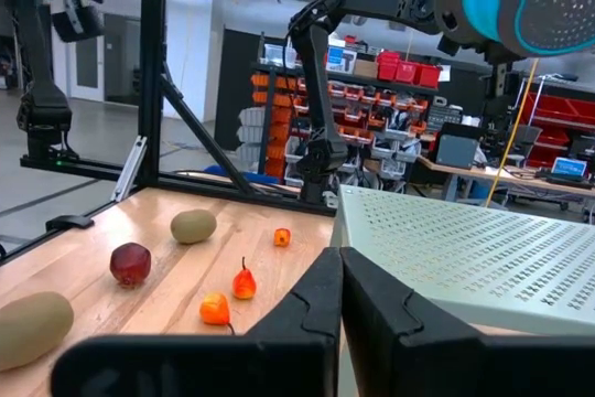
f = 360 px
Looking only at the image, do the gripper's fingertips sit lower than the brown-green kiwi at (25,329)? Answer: No.
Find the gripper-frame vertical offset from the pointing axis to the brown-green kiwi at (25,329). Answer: You'd move 14.0 cm down.
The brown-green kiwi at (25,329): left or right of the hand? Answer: Going by the photo, left.
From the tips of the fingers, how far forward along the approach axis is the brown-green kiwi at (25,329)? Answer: 13.1 cm ahead.
